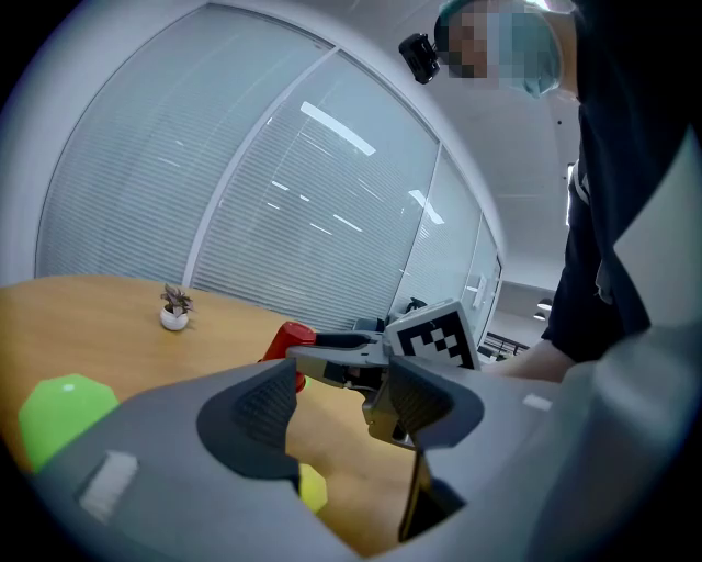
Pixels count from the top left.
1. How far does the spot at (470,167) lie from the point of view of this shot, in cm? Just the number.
150.6
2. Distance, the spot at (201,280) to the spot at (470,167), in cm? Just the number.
263.6
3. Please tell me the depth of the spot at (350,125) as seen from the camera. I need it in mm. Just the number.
724
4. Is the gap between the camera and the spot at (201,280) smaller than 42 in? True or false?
true
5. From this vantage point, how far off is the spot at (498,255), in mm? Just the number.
2501
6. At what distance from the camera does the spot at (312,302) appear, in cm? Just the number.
80.6
